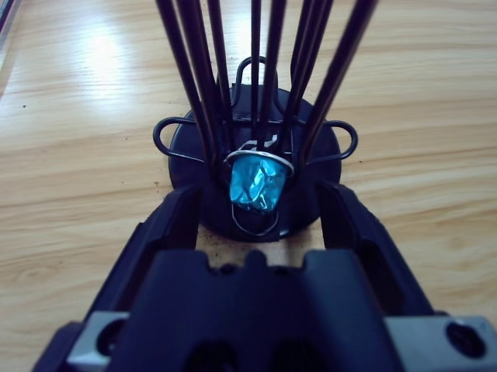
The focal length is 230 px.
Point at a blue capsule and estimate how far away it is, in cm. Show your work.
Location: (256, 185)
Endpoints: (242, 207), (265, 152)
Apparent size = √((265 - 242)² + (207 - 152)²) = 60 px
Real size ≈ 2.9 cm
Depth = focal length · real size / apparent size = 230 · 2.9 / 60 = 11.1 cm
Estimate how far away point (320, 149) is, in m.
0.148
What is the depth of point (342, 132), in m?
0.164
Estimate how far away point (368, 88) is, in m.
0.177
